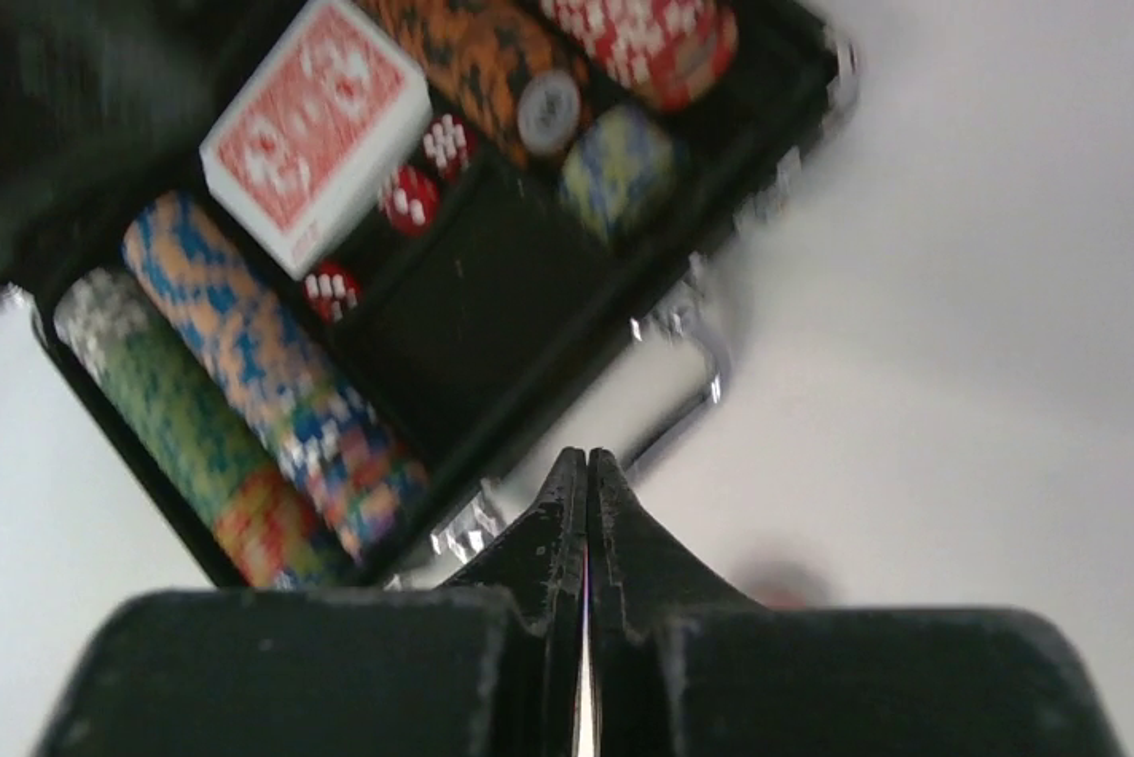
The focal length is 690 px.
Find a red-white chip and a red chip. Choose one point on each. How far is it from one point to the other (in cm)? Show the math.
Red-white chip: pixel (446, 142), depth ≈ 25.5 cm
Red chip: pixel (408, 198), depth ≈ 25.9 cm
Difference in the image plane ≈ 2.5 cm
Depth difference = 25.9 - 25.5 = 0.4 cm
Distance = √(difference in the image plane² + depth difference²) = √(2.5² + 0.4²) = 2.5 cm
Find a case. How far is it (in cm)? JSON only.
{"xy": [502, 309], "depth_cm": 26.6}
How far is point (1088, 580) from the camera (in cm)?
21.5
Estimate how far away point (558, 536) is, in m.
0.094
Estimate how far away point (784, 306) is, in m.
0.244
